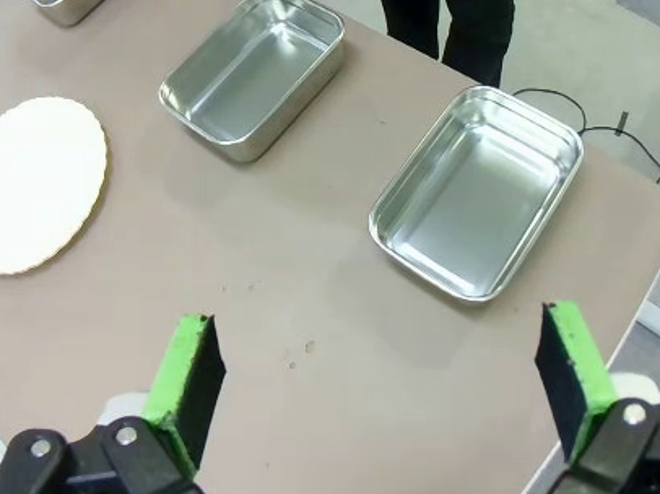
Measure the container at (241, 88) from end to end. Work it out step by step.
Real size ~ 18.9 cm
Edges: (199, 133), (316, 3)
Size in pixels = sqrt((316 - 199)**2 + (133 - 3)**2) = 175 px
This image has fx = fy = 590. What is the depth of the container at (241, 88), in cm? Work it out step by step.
Distance from the camera = focal length * real size / size in pixels = 590 * 18.9 / 175 = 63.7 cm
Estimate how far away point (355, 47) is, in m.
0.642
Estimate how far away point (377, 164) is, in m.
0.572
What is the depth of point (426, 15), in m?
1.313
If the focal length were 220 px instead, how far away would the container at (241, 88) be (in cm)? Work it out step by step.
Distance from the camera = focal length * real size / size in pixels = 220 * 18.9 / 175 = 23.8 cm
